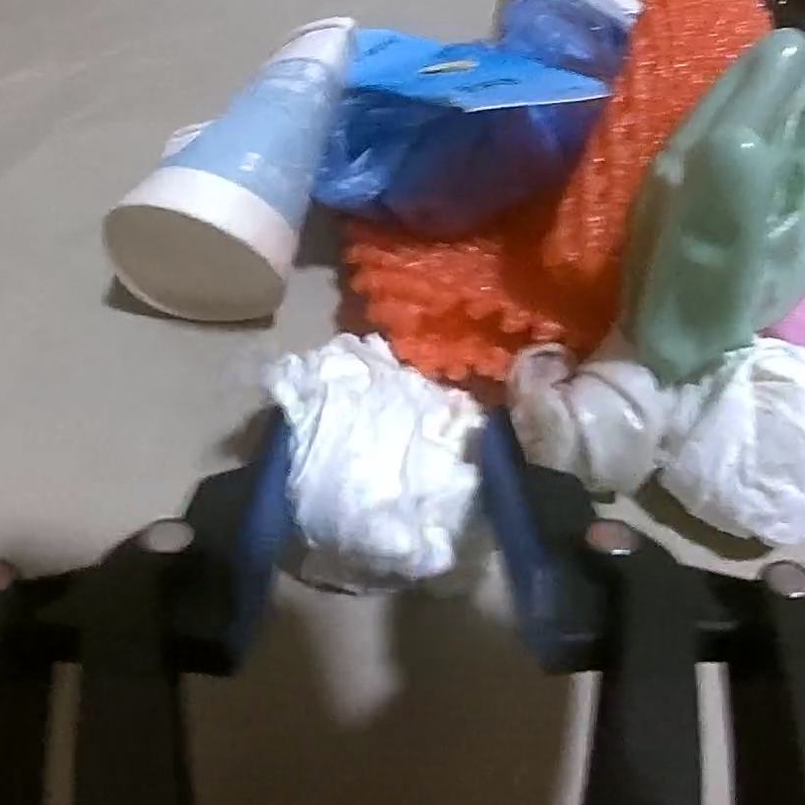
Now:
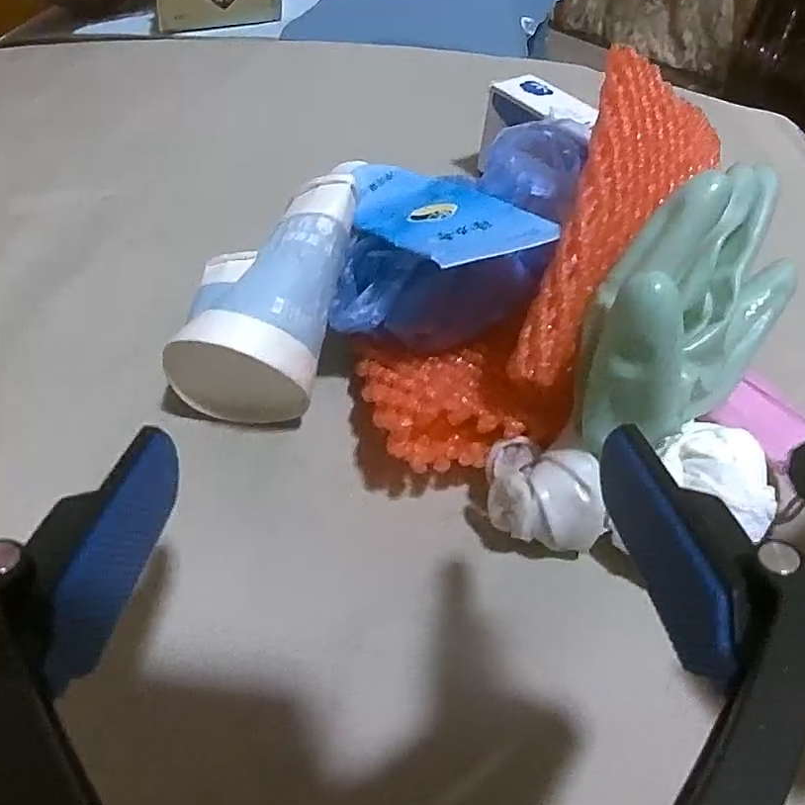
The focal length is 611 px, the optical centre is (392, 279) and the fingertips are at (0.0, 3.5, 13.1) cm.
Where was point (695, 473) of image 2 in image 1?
[768, 399]
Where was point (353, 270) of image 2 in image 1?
[346, 134]
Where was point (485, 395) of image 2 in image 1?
[508, 289]
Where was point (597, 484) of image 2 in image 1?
[653, 405]
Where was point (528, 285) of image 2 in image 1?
[561, 159]
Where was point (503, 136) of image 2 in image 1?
[527, 1]
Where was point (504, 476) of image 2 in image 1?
[534, 392]
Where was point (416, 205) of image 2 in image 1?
[427, 63]
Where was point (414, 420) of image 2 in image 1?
[425, 308]
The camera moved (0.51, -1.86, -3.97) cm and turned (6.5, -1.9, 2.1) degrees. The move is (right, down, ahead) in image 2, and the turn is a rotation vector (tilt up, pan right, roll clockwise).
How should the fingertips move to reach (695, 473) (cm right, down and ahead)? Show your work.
Same point in image 1: (768, 399)
Lens distortion: too large to triangulate
Estimated depth ≈ 15.5 cm
Right of the camera ≈ 8.8 cm
Down from the camera ≈ 5.6 cm
Offset = (right, down, depth) − fingertips = (8.8, 5.6, 15.5) − (0.0, 3.5, 13.1) = (8.8, 2.1, 2.4) cm
Between the fingers? no
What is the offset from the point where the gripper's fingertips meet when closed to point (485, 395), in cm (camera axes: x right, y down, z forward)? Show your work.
Same point in image 1: (508, 289)
Lens distortion: small
With the camera's turn undone = (508, 289) rotated by (-6.5, 1.9, -2.1) degrees = (532, 354)
Parallax in x = 532 − 485 = 47 px
Pixels from centre = 532 − 392 = 140 px
Depth = (focal length × move right − pixels from centre × move ahead) ÷ parallax = (611 × 0.51 − 140 × (-3.97)) ÷ 47 = (311.61 − (-555.8)) ÷ 47 = 867.41 ÷ 47 = 18.5 cm
Right of the camera = (x − centre x) × depth ÷ focal length = (485 − 392) × 18.5 ÷ 611 = 2.8 cm
Down from the camera = (y − centre y) × depth ÷ focal length = (395 − 279) × 18.5 ÷ 611 = 3.5 cm
Offset = (right, down, depth) − fingertips = (2.8, 3.5, 18.5) − (0.0, 3.5, 13.1) = (2.8, 0.0, 5.4) cm
Between the fingers? no
